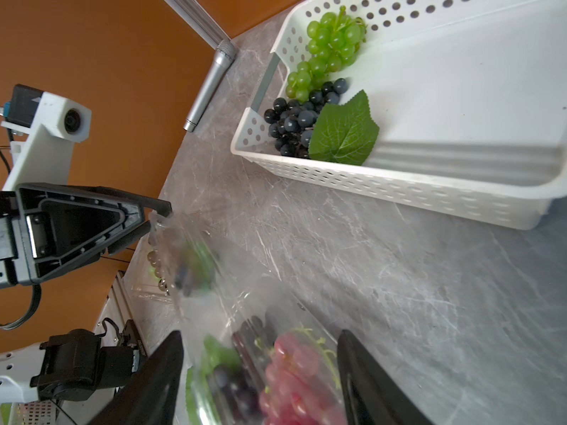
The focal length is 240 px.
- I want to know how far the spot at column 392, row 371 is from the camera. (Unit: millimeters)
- 208 millimeters
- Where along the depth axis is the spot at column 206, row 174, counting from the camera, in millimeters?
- 511 millimeters
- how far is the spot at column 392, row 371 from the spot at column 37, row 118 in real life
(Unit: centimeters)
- 34.8 centimeters
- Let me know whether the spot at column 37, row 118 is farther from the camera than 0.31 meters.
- No
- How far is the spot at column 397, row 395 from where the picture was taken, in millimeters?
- 68 millimeters
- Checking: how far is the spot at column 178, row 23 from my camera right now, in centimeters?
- 63.5 centimeters
